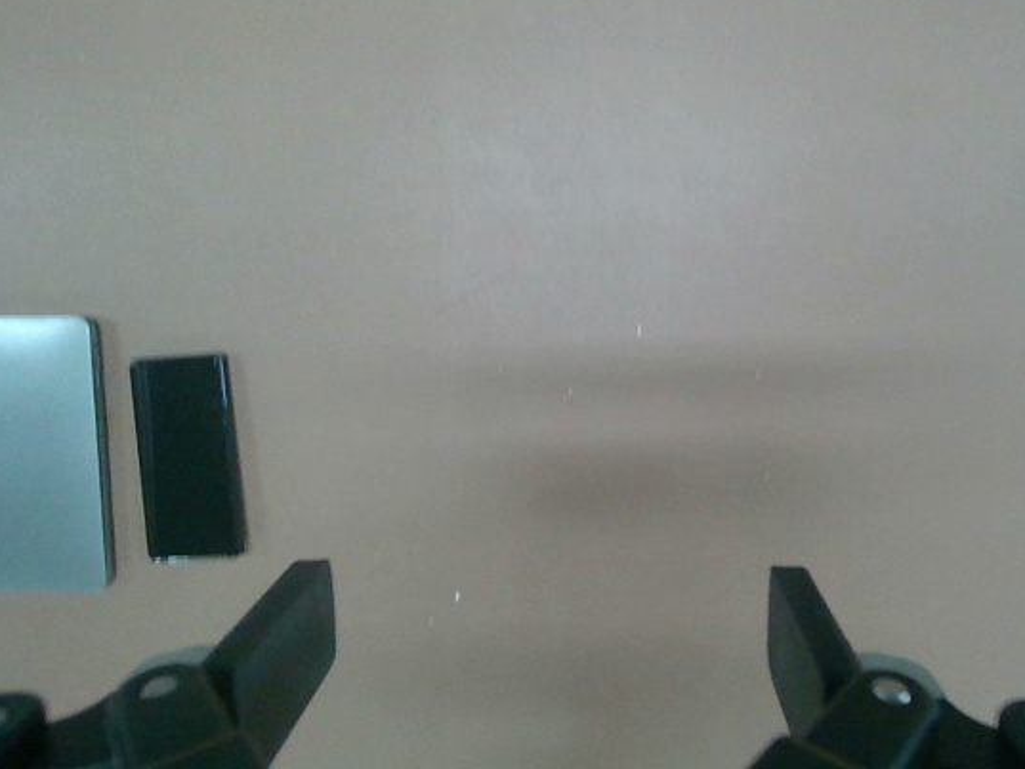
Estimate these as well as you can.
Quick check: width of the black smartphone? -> roughly 76 mm
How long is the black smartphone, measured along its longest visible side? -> roughly 155 mm
